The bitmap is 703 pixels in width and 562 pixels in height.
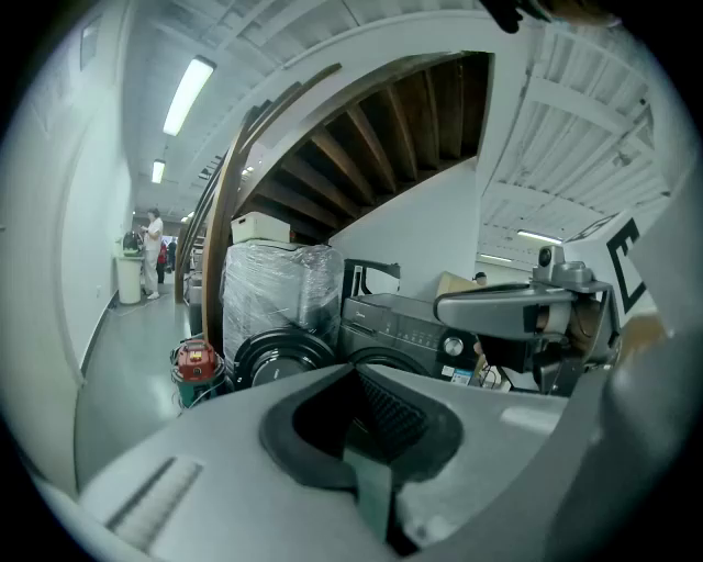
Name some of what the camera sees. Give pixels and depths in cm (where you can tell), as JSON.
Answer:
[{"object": "red canister", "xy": [196, 361]}, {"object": "plastic-wrapped load", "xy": [281, 289], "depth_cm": 73.8}]

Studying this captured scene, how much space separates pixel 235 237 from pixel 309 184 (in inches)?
27.38

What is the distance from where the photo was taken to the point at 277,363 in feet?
1.898

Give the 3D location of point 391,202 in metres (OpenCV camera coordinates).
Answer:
(0.440, -0.920, 1.741)

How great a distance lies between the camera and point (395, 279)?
1.488 m

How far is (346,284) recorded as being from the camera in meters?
1.469

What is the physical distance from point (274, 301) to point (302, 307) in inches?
5.52

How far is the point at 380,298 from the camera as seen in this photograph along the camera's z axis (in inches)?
34.99

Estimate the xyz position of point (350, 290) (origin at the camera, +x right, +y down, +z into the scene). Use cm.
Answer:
(-1.5, 5.9, 145.3)

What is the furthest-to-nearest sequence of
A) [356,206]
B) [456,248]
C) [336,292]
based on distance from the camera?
[356,206], [456,248], [336,292]

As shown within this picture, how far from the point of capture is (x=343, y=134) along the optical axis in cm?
93.1

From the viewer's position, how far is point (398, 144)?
111.3 cm

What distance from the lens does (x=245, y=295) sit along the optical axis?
0.770m

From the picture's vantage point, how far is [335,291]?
936 millimetres

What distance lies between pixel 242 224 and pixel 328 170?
2.640 ft

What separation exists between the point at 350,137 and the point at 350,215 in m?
0.921

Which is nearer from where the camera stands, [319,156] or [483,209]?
[319,156]

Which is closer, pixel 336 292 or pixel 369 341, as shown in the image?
pixel 369 341
